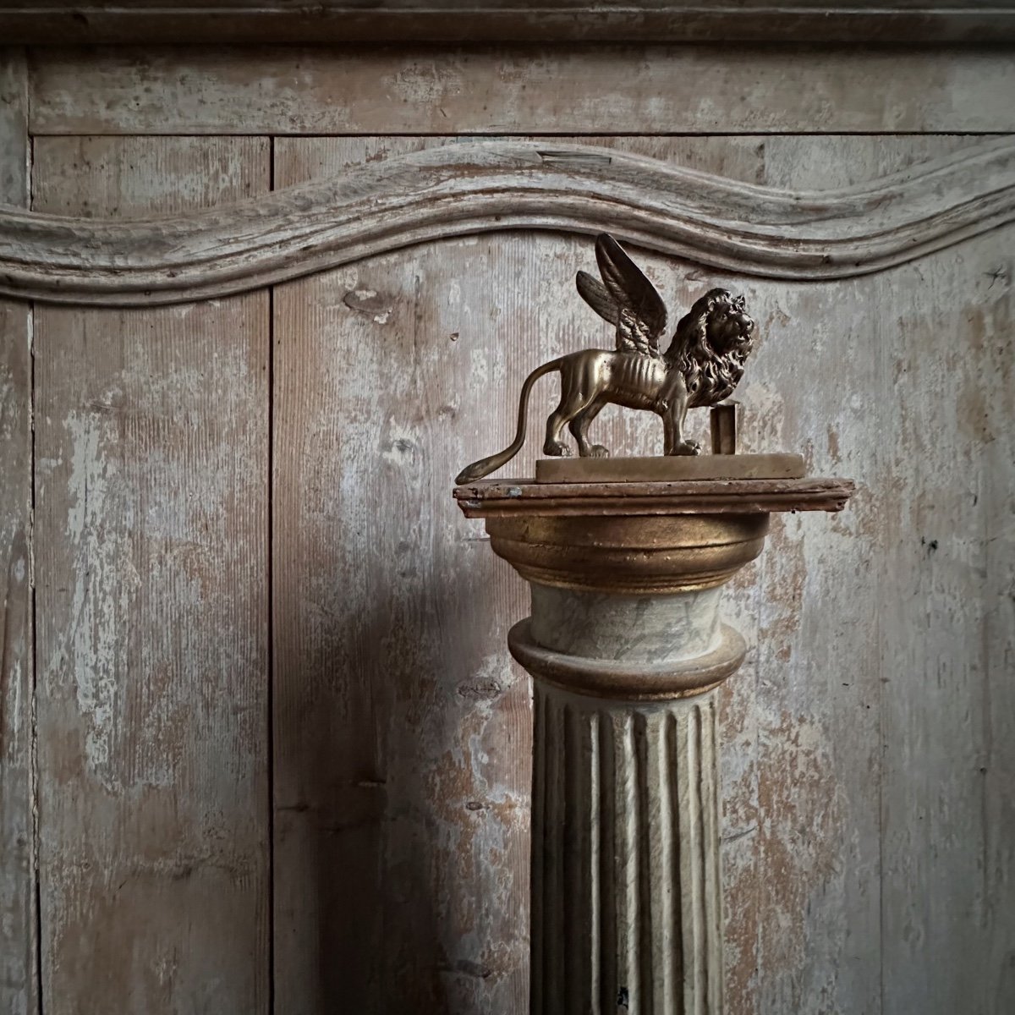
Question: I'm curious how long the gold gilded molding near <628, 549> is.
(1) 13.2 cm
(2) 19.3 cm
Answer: (2) 19.3 cm

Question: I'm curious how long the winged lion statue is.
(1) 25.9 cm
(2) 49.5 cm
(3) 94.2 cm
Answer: (1) 25.9 cm

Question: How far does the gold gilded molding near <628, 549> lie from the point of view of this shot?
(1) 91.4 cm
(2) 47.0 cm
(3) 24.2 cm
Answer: (2) 47.0 cm

